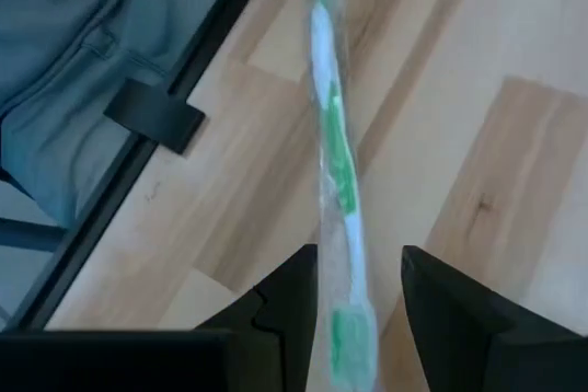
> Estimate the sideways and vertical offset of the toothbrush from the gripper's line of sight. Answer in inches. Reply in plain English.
Move the gripper 0.0 inches left and 1.5 inches down.
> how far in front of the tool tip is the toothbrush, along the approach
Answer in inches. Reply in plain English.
I'd say 0.6 inches.
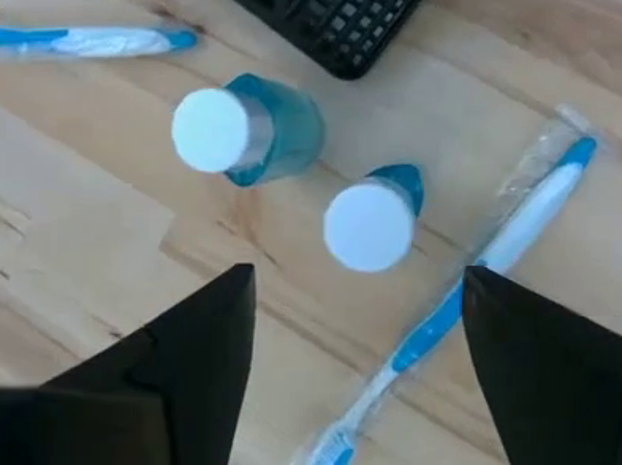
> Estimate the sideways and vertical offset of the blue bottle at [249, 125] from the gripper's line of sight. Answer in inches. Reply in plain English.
Move the gripper 1.0 inches left and 1.0 inches up.
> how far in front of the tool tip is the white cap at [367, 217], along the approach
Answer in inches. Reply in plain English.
I'd say 0.8 inches.
